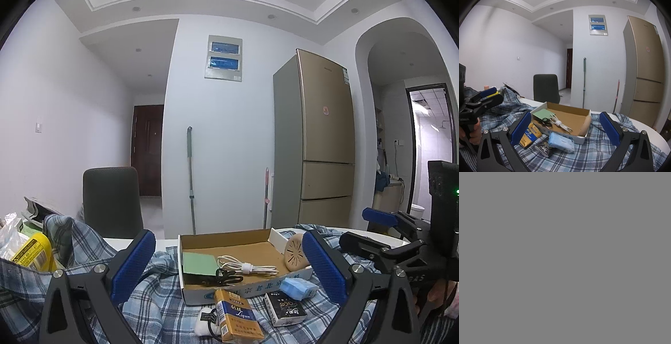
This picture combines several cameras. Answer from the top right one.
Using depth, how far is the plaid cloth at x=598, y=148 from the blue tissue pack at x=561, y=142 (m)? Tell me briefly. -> About 0.125 m, straight-line.
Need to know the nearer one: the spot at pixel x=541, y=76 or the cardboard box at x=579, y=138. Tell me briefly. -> The cardboard box at x=579, y=138, it seems.
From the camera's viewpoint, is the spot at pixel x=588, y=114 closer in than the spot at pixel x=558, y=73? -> Yep.
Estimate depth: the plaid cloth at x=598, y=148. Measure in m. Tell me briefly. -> Maybe 0.188 m.
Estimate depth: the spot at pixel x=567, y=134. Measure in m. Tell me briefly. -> Estimated at 0.218 m.
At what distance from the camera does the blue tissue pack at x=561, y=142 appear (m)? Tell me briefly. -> Somewhere near 0.178 m.
